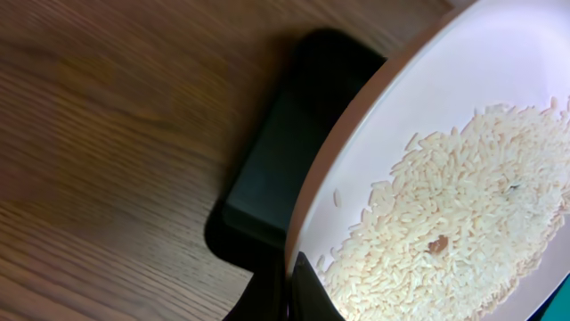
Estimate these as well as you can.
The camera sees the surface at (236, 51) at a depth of nine inches.
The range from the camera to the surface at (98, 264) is ten inches.
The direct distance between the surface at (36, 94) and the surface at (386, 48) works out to eleven inches.
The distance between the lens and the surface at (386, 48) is ten inches.
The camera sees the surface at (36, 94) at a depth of eight inches.
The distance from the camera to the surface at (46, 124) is nine inches.
